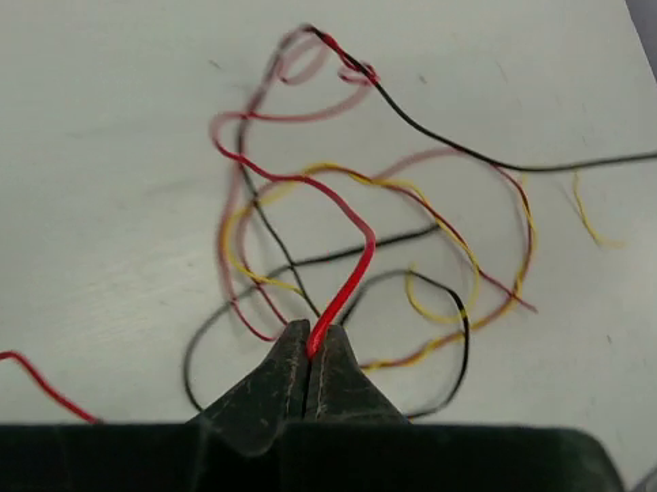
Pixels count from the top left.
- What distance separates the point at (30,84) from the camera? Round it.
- ~38 cm
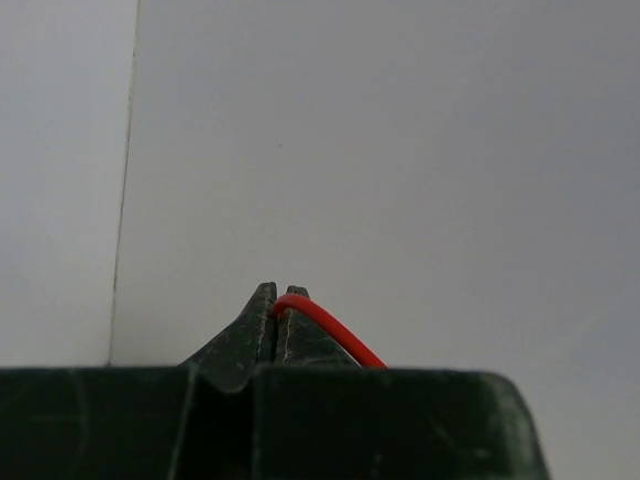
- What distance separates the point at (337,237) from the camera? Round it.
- ~34 cm
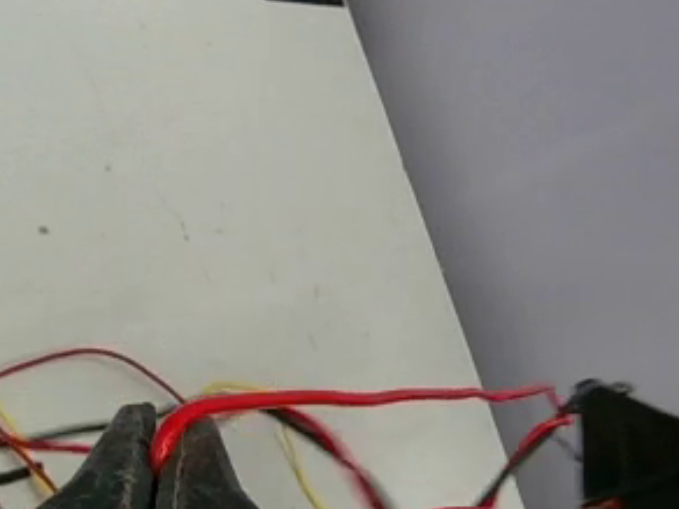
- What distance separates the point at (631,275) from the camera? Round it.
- ~79 cm
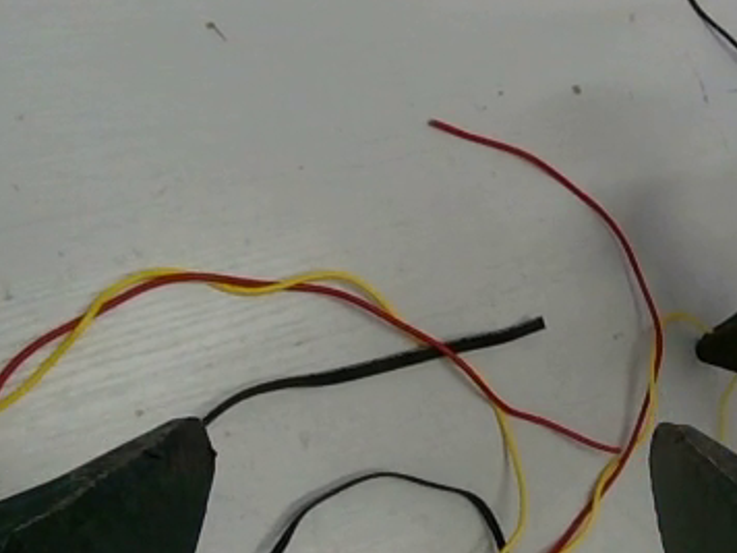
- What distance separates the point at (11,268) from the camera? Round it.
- ~31 cm
